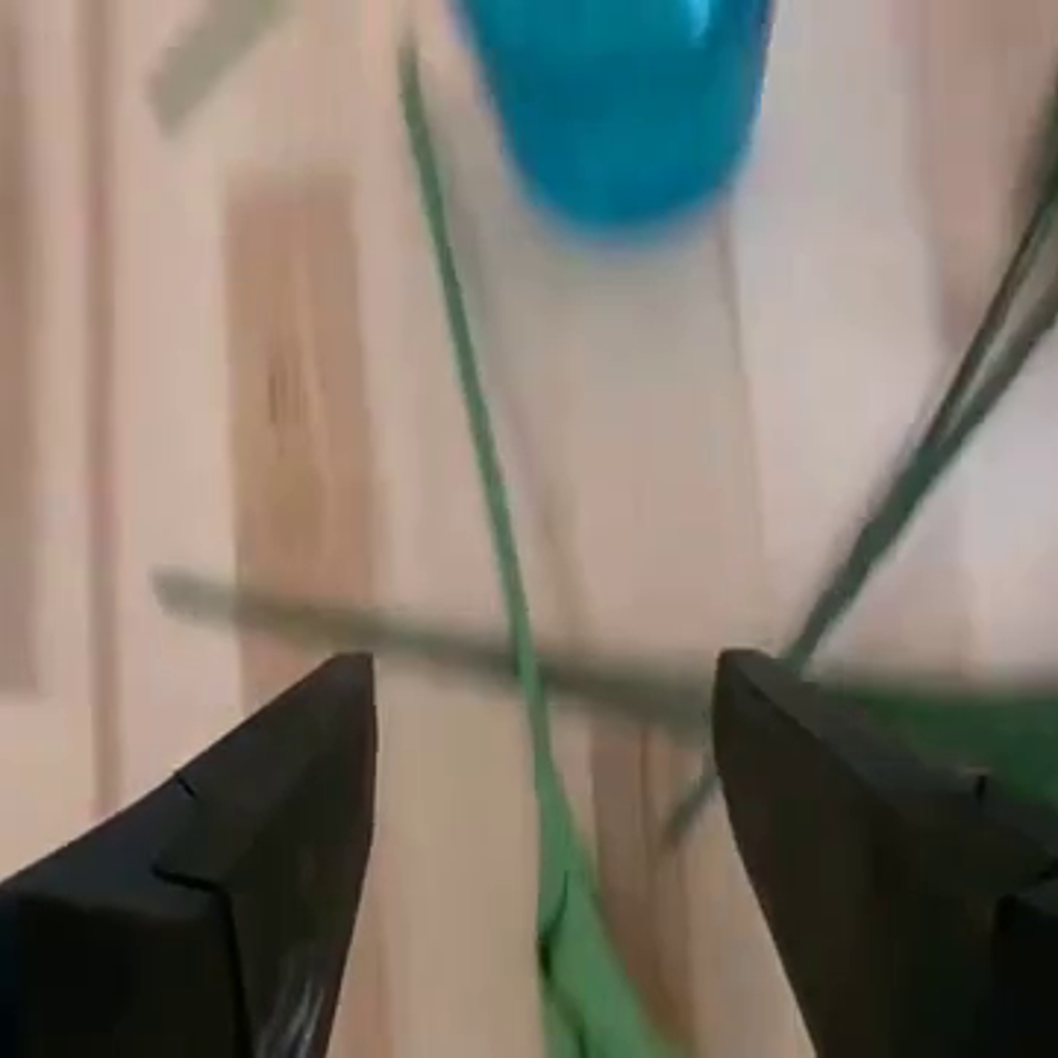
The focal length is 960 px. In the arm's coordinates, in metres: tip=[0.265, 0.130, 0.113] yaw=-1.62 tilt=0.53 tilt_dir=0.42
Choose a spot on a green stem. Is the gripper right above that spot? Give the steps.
Green stem: at (498, 524)
Spot straight below the gripper: (637, 669)
Offset right in the image ~ -0.033 m
Offset up in the image ~ 0.034 m
Image right, in the arm's axes = (cos(yaw), sin(yaw)) = (cos(-1.62), sin(-1.62)) = (-0.049, -0.999)
Image up, in the arm's axes = (-sin(yaw), cos(yaw)) = (0.999, -0.049)
Move = offset right * image right + offset up * image up = -0.033 * (-0.049, -0.999) + 0.034 * (0.999, -0.049) = (0.036, 0.031) m
Goal = tip + move = (0.265, 0.130) + (0.036, 0.031) = (0.301, 0.161) m
Length of the move = sqrt(0.036**2 + 0.031**2) = 0.048 m
Lined up (within 0.02 m)? 0.048 >= 0.02, so no
